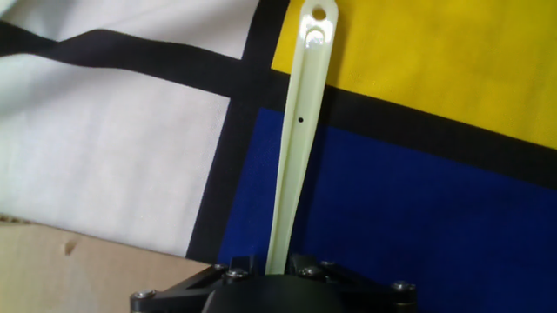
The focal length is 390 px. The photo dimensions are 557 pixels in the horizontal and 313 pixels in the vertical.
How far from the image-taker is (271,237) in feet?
0.851

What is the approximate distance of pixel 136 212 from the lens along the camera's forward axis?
262mm

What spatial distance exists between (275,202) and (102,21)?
6.38 inches

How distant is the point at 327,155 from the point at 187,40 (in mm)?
119

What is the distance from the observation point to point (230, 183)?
26.3 cm

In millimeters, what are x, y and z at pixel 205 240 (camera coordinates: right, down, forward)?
(-50, 58, 263)

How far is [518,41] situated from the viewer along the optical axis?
0.264m

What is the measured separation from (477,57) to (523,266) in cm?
14.4

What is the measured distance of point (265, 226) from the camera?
0.264 metres

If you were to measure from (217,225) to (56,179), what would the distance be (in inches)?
4.33

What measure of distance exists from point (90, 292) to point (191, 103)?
0.459 feet

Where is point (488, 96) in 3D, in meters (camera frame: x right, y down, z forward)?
(0.139, -0.038, 0.265)

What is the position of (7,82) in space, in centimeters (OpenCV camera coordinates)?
(-17.5, -4.5, 25.2)

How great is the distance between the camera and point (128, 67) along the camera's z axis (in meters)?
0.258

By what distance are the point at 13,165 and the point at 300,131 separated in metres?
0.190

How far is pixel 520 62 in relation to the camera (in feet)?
0.868

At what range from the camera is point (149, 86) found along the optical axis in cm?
26.0

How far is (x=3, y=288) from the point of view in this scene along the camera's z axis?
0.838ft
